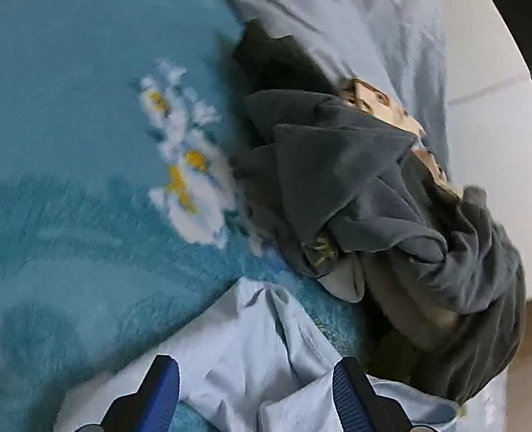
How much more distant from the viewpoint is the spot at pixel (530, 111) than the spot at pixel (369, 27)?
Approx. 49.9 cm.
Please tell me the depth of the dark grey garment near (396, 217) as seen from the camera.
Approx. 31.0 cm.
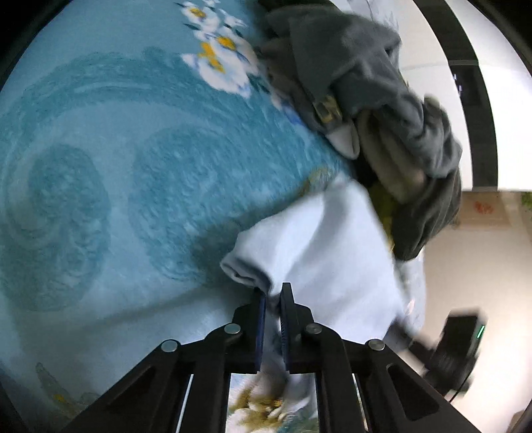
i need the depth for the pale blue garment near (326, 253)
Approx. 14.9 cm.
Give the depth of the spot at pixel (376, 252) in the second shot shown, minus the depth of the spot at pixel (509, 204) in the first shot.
-129.5 cm.
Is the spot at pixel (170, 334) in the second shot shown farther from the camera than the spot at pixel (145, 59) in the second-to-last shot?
No.
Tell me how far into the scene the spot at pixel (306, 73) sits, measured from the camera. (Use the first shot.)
Approx. 36.5 cm.
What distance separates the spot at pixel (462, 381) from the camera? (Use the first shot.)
Approx. 34.9 cm.
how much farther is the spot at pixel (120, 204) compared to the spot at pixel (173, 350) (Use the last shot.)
Approx. 3.9 cm.
